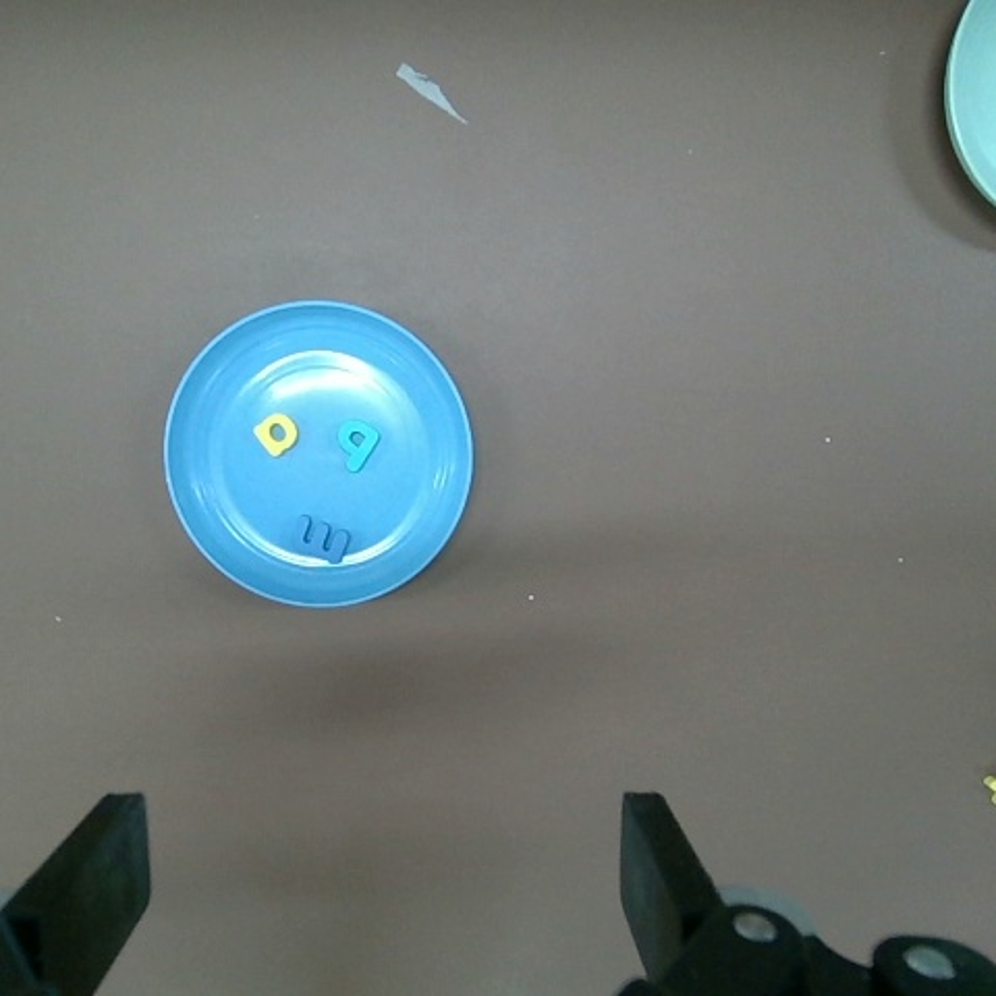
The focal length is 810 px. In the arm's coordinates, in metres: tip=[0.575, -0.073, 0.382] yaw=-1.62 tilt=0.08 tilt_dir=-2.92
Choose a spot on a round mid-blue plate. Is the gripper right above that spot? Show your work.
Round mid-blue plate: pixel (214, 509)
Spot straight below the gripper: (410, 507)
Gap right in the image: about -0.129 m
Gap up in the image: about 0.002 m
Image right, in the arm's axes = (cos(yaw), sin(yaw)) = (cos(-1.62), sin(-1.62)) = (-0.049, -0.999)
Image up, in the arm's axes = (-sin(yaw), cos(yaw)) = (0.999, -0.049)
Move = gap right * image right + gap up * image up = -0.129 * (-0.049, -0.999) + 0.002 * (0.999, -0.049) = (0.008, 0.129) m
Target = tip + move = (0.575, -0.073) + (0.008, 0.129) = (0.583, 0.056) m
Length of the move = sqrt(0.008^2 + 0.129^2) = 0.129 m
Lined up (within 0.02 m)? 0.129 >= 0.02, so no
